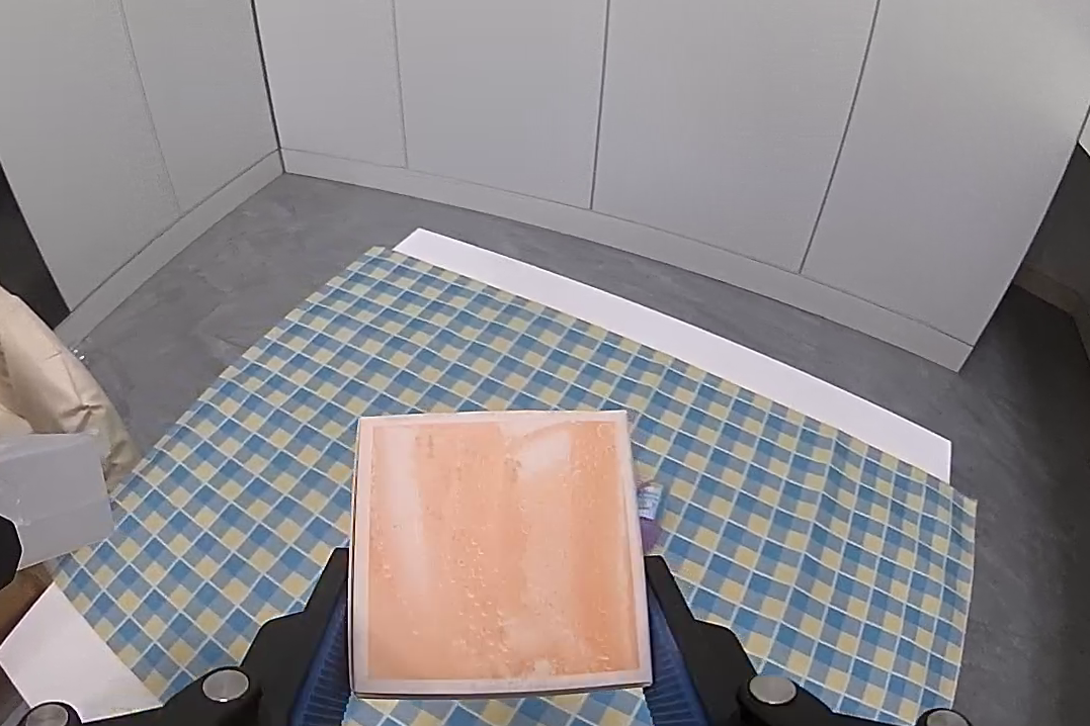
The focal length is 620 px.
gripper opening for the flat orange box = 4.9cm.
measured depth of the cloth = 37.8cm.
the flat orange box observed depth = 10.1cm.
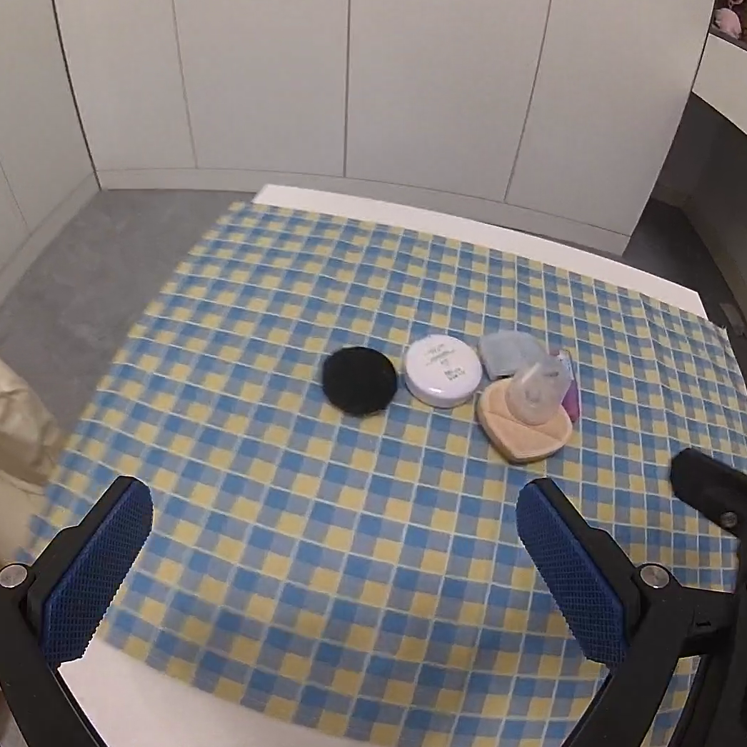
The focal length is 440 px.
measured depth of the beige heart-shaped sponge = 26.7cm.
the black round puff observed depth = 30.0cm.
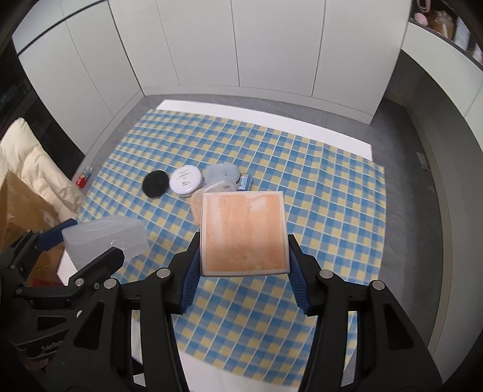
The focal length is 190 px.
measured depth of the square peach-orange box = 10.2cm.
